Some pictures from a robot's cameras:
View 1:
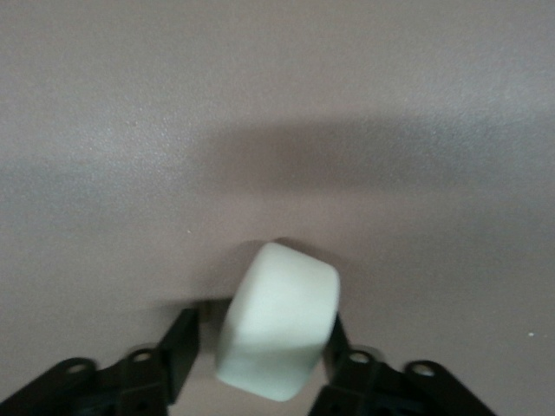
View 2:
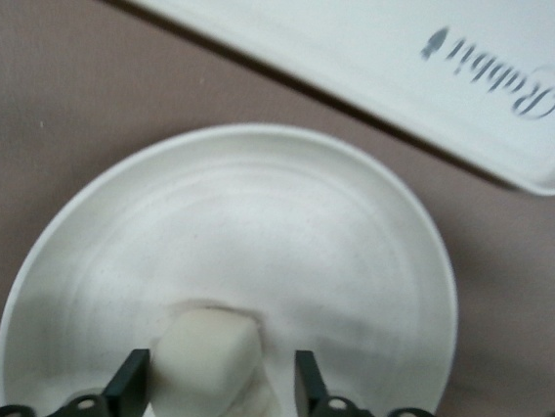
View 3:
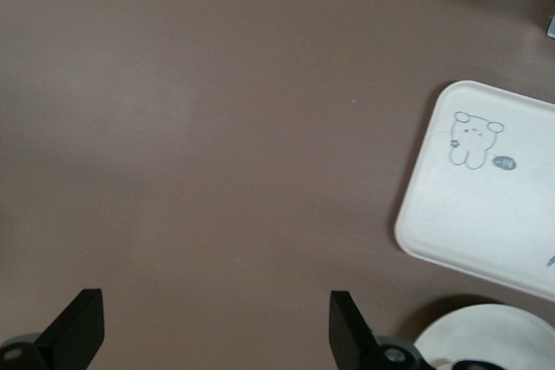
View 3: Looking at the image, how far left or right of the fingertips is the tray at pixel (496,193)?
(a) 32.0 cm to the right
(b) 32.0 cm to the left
(a)
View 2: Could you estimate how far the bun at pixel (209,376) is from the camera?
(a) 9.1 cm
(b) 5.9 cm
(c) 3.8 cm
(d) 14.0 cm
(d)
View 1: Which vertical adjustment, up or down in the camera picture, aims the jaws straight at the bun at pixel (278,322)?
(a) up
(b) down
(a)
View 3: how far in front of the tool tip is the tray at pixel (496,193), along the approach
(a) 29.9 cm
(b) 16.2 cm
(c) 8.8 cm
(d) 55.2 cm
(a)
